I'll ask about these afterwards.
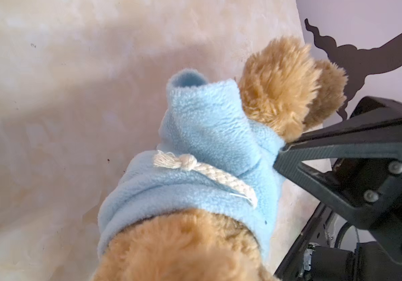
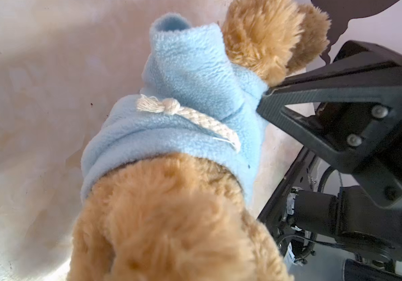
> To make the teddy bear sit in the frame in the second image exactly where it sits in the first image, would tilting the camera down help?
no
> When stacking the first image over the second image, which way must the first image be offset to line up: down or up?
up
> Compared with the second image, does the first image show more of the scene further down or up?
up
